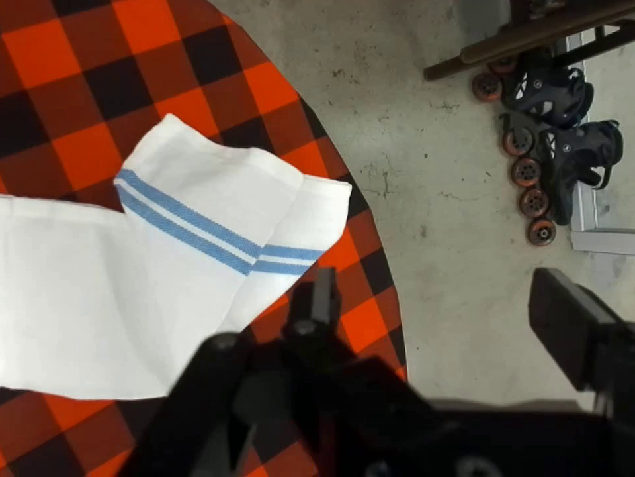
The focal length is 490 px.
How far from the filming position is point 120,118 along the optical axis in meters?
0.388

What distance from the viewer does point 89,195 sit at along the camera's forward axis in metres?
0.381

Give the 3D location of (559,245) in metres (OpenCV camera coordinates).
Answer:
(0.762, 0.022, 1.489)

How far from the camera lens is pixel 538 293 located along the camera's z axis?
0.525 feet

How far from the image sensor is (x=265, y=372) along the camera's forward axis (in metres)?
0.114

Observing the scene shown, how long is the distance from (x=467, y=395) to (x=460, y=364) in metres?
0.099

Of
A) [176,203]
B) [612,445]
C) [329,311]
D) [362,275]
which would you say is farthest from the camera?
[362,275]

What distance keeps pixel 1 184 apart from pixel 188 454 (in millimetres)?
352

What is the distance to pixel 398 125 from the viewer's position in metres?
1.295

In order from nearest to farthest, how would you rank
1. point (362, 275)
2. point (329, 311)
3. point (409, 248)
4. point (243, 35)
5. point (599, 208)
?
point (329, 311) → point (243, 35) → point (362, 275) → point (409, 248) → point (599, 208)

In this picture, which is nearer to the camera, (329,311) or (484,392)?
(329,311)

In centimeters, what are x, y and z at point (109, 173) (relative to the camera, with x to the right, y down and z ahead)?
(-16.1, -5.1, 38.6)

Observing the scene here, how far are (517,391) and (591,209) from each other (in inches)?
24.06

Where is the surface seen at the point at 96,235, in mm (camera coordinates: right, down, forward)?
(-167, -2, 377)

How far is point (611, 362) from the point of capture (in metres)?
0.105

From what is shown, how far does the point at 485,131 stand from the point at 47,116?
4.082ft

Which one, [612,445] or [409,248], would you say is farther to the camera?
[409,248]

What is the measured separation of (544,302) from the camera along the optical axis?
0.156 metres

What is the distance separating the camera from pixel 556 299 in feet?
0.483

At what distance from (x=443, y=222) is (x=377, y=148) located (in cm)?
28.2

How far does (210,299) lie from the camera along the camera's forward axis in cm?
36.5

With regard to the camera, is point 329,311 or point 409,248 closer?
point 329,311

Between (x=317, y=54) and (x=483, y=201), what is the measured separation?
0.621m
